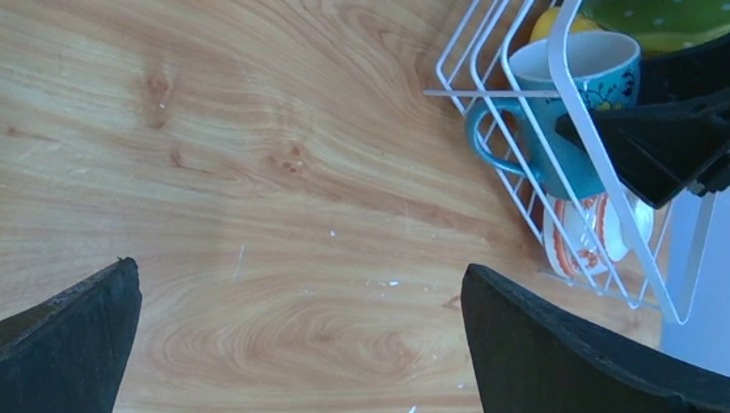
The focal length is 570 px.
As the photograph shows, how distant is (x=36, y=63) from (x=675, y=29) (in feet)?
1.52

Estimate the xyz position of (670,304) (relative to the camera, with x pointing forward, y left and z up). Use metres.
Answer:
(0.469, -0.237, -0.077)

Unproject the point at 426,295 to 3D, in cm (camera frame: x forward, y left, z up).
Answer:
(42.8, -4.4, -6.6)

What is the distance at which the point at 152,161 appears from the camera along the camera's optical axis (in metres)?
0.27

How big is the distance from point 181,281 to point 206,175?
0.06 m

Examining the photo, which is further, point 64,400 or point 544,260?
point 544,260

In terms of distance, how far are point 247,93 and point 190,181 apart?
59mm

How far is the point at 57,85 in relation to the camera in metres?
0.23

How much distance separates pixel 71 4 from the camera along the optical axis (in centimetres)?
23.4

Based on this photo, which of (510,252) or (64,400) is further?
(510,252)

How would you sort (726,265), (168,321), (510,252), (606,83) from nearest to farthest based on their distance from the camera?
(168,321) < (606,83) < (510,252) < (726,265)

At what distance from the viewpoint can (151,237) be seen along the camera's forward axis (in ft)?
0.87

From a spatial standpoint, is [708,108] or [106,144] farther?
[708,108]

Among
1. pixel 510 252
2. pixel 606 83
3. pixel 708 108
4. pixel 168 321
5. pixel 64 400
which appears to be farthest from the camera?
pixel 510 252

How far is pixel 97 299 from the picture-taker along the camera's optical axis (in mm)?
112

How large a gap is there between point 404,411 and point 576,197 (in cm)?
19.8

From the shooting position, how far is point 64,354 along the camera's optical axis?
9.6 centimetres

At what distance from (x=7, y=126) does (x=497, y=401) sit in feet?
0.69

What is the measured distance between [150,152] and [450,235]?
0.25m

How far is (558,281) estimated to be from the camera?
1.919 ft

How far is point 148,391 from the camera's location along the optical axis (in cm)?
26.8

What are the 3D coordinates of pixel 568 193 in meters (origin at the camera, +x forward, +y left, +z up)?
(0.444, -0.151, 0.010)

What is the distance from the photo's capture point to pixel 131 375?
26.1 centimetres
